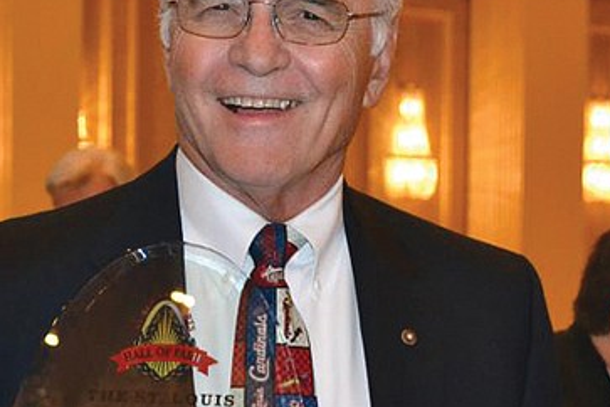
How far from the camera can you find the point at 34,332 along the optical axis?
4.80 feet

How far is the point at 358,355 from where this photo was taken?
160 cm

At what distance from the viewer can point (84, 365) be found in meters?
1.29

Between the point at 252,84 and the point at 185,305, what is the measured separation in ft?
0.91

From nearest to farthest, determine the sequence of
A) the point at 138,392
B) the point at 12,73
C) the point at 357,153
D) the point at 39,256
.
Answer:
1. the point at 138,392
2. the point at 39,256
3. the point at 12,73
4. the point at 357,153

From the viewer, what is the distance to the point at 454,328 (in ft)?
5.39

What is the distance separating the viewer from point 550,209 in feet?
35.5

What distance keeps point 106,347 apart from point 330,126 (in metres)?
0.37

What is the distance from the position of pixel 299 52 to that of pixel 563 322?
9359 millimetres

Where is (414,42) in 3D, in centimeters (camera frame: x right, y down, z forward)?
(71, -104, 1092)

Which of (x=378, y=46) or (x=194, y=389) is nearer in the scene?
(x=194, y=389)

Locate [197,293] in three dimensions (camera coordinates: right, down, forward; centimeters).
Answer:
(-9, 7, 133)

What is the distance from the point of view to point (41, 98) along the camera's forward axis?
8242 millimetres

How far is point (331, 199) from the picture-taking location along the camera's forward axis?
5.39 feet

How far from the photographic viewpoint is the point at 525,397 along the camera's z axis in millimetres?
1652

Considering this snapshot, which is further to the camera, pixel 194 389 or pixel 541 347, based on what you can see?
pixel 541 347

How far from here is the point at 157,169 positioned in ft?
5.35

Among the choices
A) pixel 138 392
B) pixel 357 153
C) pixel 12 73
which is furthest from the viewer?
pixel 357 153

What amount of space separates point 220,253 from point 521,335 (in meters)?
0.37

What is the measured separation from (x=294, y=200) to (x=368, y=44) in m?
0.17

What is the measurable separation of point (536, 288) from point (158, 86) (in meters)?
7.89

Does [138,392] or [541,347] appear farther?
[541,347]

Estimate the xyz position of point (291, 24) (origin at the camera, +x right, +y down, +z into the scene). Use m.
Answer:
(-0.01, -0.16, 1.53)
